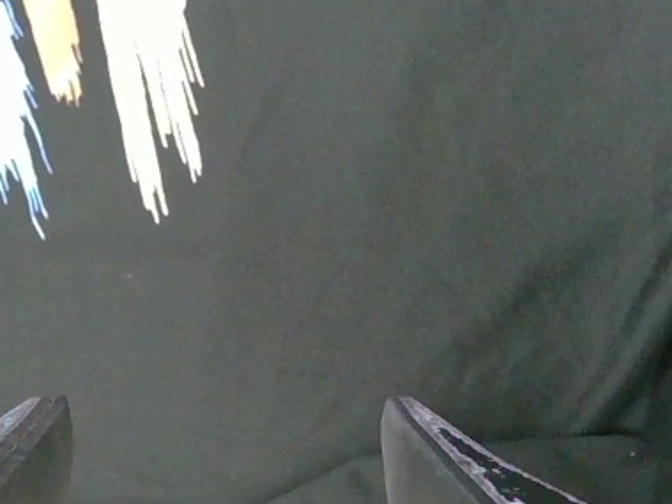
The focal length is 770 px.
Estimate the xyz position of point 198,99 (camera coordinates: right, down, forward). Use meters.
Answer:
(-0.054, -0.059, 0.301)

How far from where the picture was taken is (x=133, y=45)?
1.028 ft

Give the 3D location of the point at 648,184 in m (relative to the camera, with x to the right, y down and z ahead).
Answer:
(0.092, -0.019, 0.243)

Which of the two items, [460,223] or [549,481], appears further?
[460,223]

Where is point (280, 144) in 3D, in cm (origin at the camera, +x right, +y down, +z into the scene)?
(-2.1, -4.0, 28.7)

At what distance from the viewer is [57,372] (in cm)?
31.4

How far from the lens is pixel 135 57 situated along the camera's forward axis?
0.313m

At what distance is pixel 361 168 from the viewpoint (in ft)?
0.902

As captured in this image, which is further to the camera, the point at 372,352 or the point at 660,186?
the point at 372,352

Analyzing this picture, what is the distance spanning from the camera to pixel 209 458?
0.935 ft

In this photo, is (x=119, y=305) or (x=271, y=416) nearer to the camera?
(x=271, y=416)

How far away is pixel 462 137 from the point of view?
0.866 feet

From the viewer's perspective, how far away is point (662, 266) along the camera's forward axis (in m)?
0.239

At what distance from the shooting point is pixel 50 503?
0.410ft

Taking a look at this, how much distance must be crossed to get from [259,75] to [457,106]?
0.076 meters

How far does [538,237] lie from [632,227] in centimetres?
2.7

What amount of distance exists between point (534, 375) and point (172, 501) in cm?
14.5

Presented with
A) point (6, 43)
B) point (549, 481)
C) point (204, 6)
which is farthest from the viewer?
point (6, 43)

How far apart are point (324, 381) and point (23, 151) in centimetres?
17.2

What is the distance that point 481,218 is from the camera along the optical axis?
0.259 meters

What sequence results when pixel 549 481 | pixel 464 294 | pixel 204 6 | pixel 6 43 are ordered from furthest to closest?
pixel 6 43, pixel 204 6, pixel 464 294, pixel 549 481

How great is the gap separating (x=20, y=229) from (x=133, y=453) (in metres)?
0.113

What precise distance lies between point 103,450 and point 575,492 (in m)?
0.181
